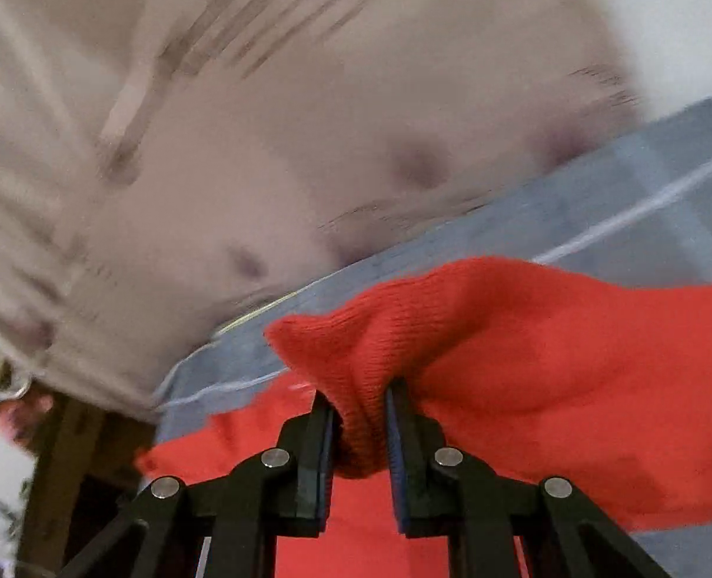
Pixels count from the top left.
* **greater camera distance (the spot at column 176, row 254, the spot at column 472, row 267):** spot at column 176, row 254
* **greater camera distance (the spot at column 288, row 404, the spot at column 166, row 396):** spot at column 166, row 396
* **greater camera distance (the spot at column 659, row 152, the spot at column 421, row 260):** spot at column 421, row 260
* **the spot at column 495, row 557 distance from lens (cm):** 5
